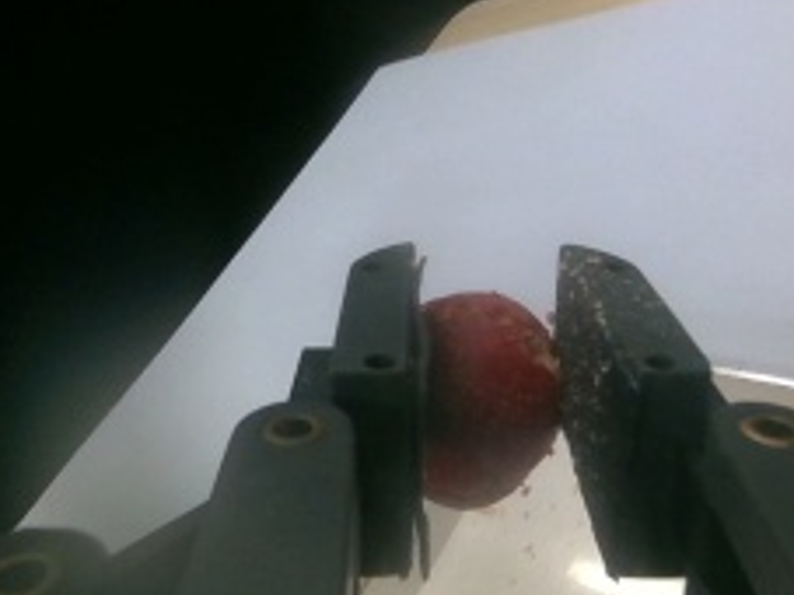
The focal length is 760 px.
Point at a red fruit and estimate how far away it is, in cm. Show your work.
Location: (494, 365)
Opposite edges: (491, 295), (491, 502)
Span in pixels = 502 - 295 = 207 px
True span: about 2.8 cm
Distance = focal length * true span / span in pixels = 760 * 2.8 / 207 = 10.3 cm
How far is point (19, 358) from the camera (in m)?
1.05
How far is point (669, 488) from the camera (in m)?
0.08
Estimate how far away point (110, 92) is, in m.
1.11
